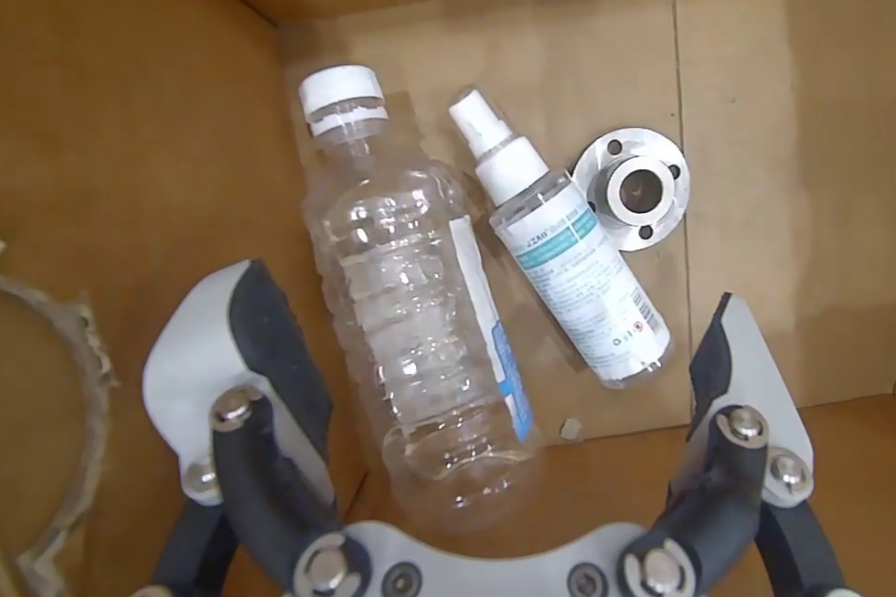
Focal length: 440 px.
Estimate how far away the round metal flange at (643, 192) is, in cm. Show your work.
Actual size ≈ 5.4 cm
Opposite edges: (607, 132), (669, 233)
Size in the image = √((669 - 607)² + (233 - 132)²) = 119 px
Depth = focal length × actual size / size in the image = 440 × 5.4 / 119 = 20.0 cm
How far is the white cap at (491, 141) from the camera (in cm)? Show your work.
Actual size ≈ 4.6 cm
Opposite edges: (461, 96), (523, 189)
Size in the image = √((523 - 461)² + (189 - 96)²) = 112 px
Depth = focal length × actual size / size in the image = 440 × 4.6 / 112 = 18.1 cm
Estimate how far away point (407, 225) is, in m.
0.159
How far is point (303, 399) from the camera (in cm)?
9.7
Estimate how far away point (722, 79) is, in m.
0.200
